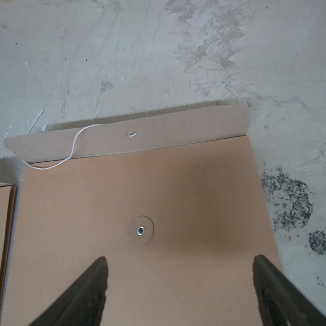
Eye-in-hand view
Is the fingertip distance to the file bag at column 118, row 197 shorter than 30 cm?
a: Yes
b: No

a

